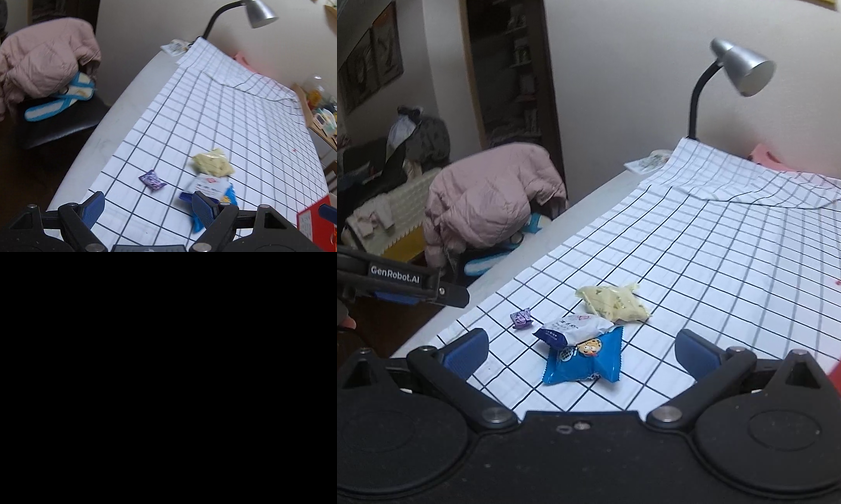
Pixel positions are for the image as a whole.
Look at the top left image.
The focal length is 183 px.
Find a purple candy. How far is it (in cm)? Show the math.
Position in the image: (152, 181)
Endpoints: (145, 173), (159, 189)
Span in the image = √((159 − 145)² + (189 − 173)²) = 21 px
True span ≈ 3.5 cm
Distance = focal length × true span ÷ span in the image = 183 × 3.5 ÷ 21 = 30.5 cm
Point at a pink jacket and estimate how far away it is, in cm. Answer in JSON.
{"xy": [45, 59], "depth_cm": 60.1}
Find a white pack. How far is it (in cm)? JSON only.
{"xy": [209, 187], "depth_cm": 27.1}
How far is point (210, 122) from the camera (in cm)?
43.9
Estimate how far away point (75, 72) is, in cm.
71.1
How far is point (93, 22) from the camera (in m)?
1.79
